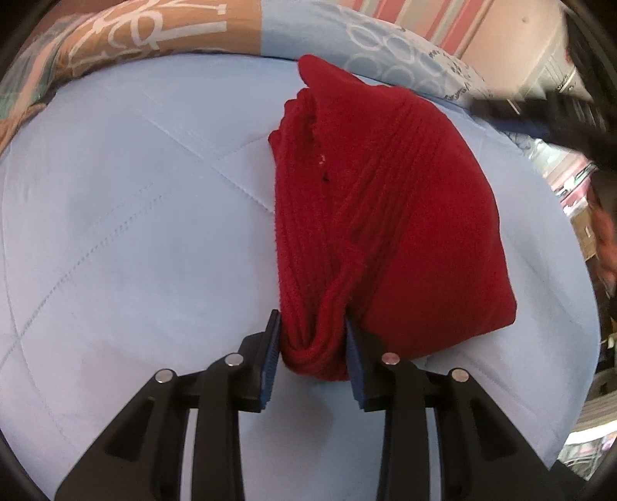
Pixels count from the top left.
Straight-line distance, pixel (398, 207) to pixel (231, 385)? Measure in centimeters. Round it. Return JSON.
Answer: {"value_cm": 12}
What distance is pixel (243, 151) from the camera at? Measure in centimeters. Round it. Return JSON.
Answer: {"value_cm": 21}
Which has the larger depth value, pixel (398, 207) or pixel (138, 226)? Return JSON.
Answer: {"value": "pixel (138, 226)"}
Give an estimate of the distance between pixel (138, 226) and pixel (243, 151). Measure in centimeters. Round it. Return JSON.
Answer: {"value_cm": 12}
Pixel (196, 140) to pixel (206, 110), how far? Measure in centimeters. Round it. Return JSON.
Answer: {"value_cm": 7}
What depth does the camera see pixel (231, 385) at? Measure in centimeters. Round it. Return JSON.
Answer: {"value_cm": 7}
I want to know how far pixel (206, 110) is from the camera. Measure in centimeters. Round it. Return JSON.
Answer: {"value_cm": 24}
